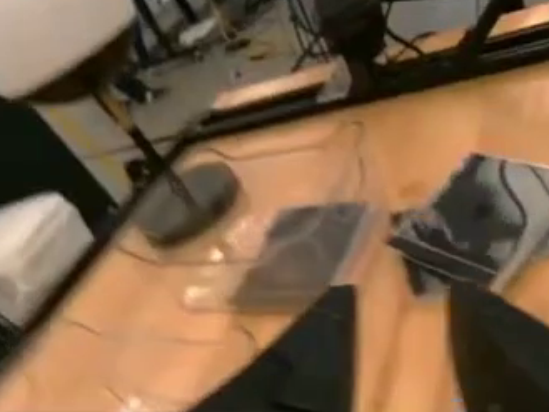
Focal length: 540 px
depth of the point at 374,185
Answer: ~608 millimeters
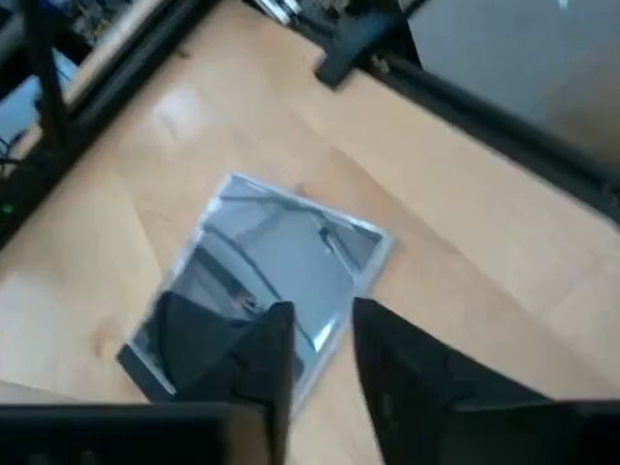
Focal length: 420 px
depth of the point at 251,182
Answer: ~270 millimeters
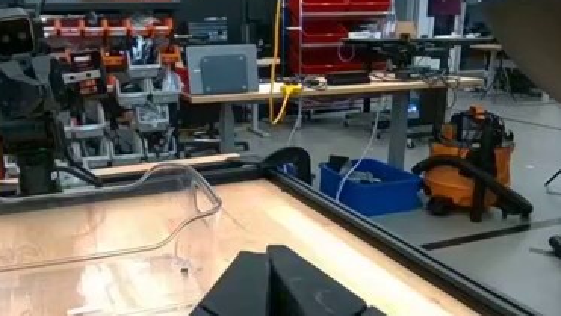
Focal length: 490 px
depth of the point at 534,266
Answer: ~2323 millimeters
